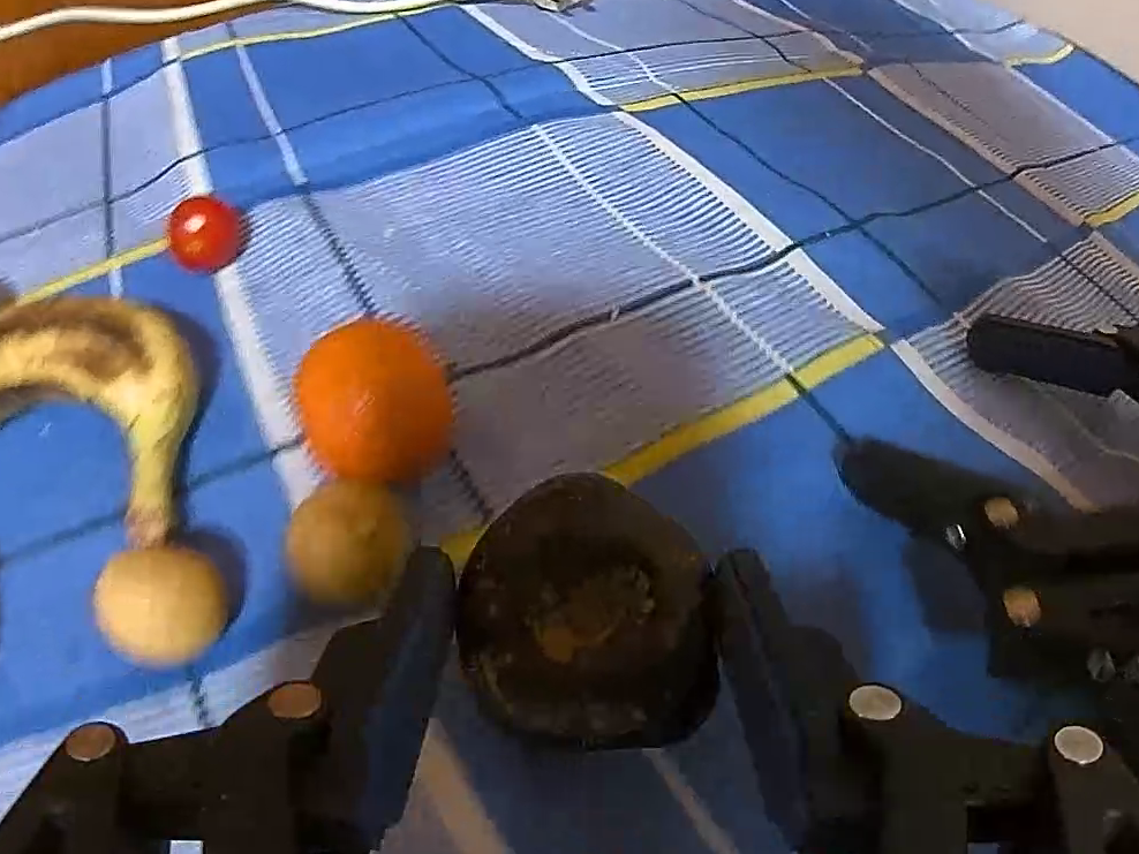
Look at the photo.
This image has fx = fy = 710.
If the photo were rotated 180 degrees, which side would the orange near column 371, row 399 end up on, right or left?
Right
To shift a digital zoom from framing the banana near column 115, row 357 to framing the dark fruit near column 583, row 622, which horizontal direction must the view pan in the image, left or right?
Right
Viewing this photo the right way up, on which side of the dark fruit near column 583, row 622 does the orange near column 371, row 399 appear: right or left?
Left
Which way should I slide the picture under the crop box to centre the banana near column 115, row 357, right or left?
Right
